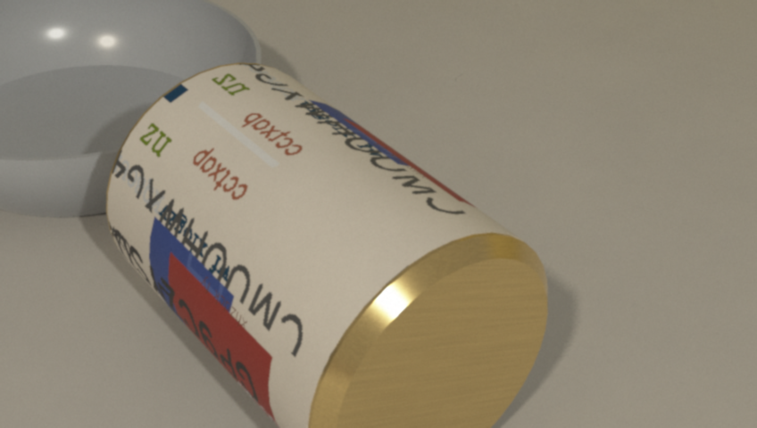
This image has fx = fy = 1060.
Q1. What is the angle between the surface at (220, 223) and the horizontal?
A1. 51°

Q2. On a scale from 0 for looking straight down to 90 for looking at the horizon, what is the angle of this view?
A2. 54°

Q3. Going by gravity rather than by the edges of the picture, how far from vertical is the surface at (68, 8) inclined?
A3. 15°

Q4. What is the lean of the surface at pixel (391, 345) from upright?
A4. 0°

